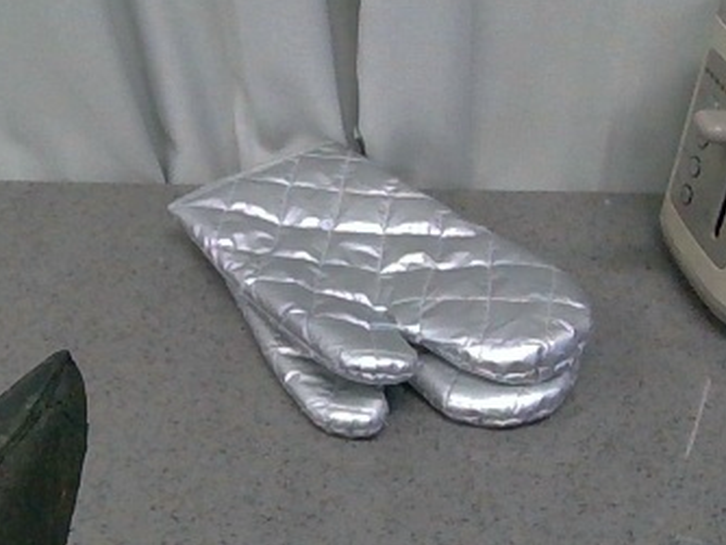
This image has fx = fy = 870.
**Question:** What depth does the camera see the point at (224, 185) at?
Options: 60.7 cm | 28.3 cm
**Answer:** 60.7 cm

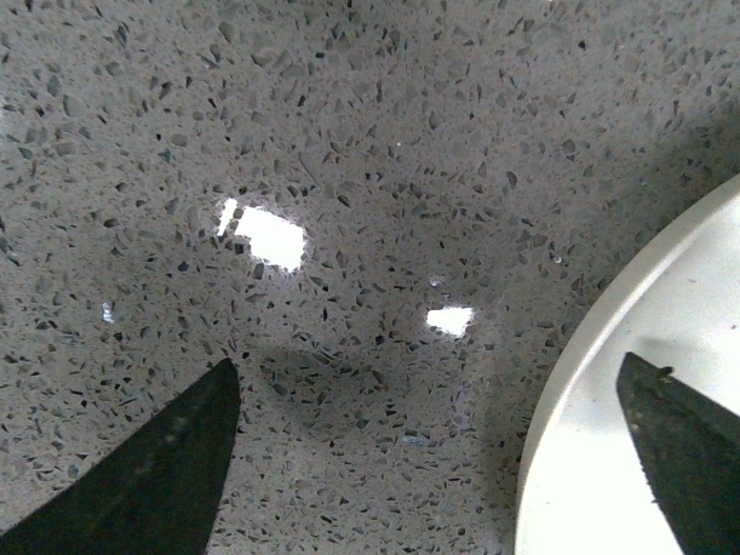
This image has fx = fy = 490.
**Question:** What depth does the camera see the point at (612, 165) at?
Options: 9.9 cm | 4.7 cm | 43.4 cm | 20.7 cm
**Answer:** 9.9 cm

